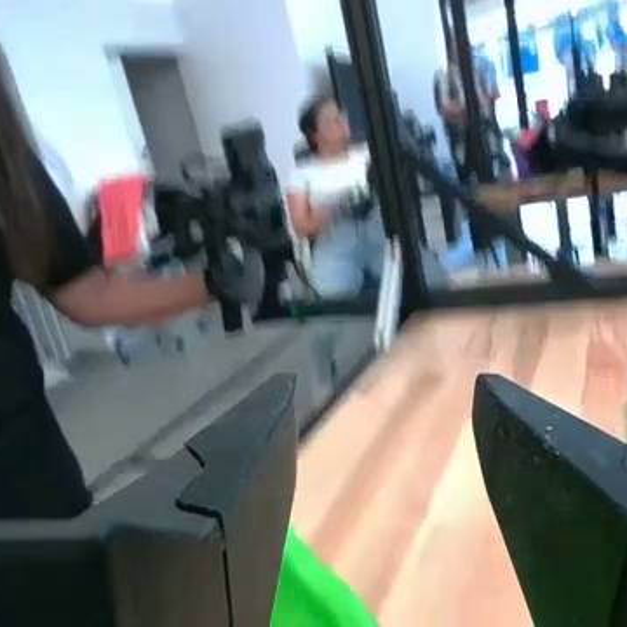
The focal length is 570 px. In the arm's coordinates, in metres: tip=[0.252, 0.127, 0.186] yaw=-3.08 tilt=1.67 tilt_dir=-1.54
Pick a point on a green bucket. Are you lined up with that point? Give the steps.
Green bucket: pixel (317, 600)
Going straight down, the gripper lands: below the picture
Error right in the picture ≈ -0.034 m
Error up in the picture ≈ 0.034 m
Picture right, in the arm's axes = (cos(yaw), sin(yaw)) = (cos(-3.08), sin(-3.08)) = (-0.998, -0.062)
Picture up, in the arm's axes = (-sin(yaw), cos(yaw)) = (0.062, -0.998)
Move = error right * picture right + error up * picture up = -0.034 * (-0.998, -0.062) + 0.034 * (0.062, -0.998) = (0.036, -0.032) m
New position = tip + move = (0.252, 0.127) + (0.036, -0.032) = (0.288, 0.095) m
Length of the move = sqrt(0.036^2 + (-0.032)^2) = 0.048 m
Lined up (within 0.02 m)? 0.048 >= 0.02, so no
